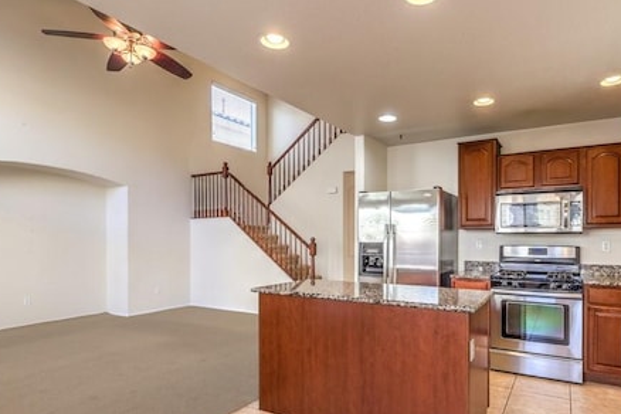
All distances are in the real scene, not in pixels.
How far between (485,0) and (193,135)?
6675 mm

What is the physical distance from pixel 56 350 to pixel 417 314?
4399 millimetres

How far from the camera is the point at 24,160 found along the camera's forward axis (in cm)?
555

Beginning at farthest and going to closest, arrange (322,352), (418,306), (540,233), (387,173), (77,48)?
1. (77,48)
2. (387,173)
3. (540,233)
4. (322,352)
5. (418,306)

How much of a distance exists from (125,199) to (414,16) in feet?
19.2

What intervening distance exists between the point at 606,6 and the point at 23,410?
4718 mm

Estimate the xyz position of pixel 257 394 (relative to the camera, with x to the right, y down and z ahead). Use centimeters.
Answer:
(-42, 158, 309)

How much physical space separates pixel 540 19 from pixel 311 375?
2.68 meters

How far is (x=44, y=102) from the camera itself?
5825 mm

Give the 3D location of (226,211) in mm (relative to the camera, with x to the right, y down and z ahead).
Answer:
(-1487, 120, 7135)

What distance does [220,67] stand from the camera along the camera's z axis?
3.11 metres

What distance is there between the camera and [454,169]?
4602 mm

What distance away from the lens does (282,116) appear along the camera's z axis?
8960 mm

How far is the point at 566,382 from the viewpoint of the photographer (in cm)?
293

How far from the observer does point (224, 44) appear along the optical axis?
268 cm

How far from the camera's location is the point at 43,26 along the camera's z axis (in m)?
5.95

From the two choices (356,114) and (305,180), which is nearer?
(356,114)

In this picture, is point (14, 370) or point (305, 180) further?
point (305, 180)

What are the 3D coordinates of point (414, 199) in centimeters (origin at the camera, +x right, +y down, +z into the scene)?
(120, -8, 406)

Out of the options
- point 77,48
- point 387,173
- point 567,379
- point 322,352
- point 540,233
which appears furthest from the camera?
point 77,48

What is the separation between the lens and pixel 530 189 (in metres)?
3.72

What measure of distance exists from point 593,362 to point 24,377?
5.17 meters

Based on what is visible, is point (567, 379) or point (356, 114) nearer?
point (567, 379)
